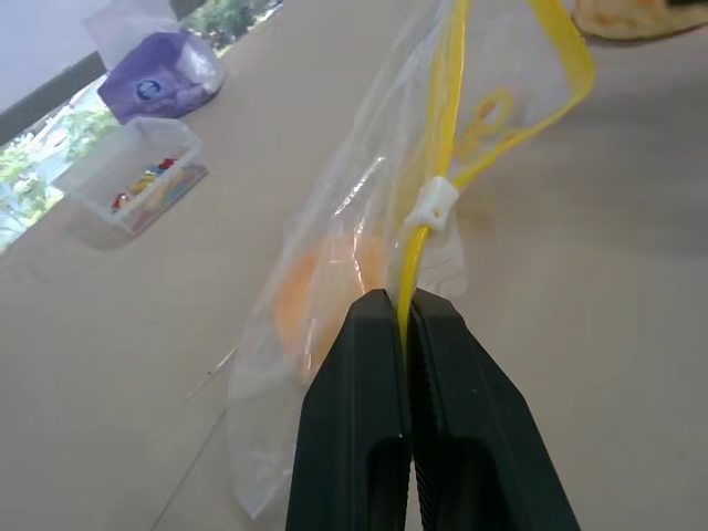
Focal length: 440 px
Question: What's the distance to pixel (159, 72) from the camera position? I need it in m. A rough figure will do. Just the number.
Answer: 0.47

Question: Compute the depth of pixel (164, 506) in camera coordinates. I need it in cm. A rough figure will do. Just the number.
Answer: 18

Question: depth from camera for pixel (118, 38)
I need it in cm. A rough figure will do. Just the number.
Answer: 47

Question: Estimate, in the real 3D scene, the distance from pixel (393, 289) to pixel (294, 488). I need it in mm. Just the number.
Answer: 41

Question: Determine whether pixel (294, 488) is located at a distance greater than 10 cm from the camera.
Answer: No

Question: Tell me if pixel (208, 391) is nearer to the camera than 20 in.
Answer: Yes

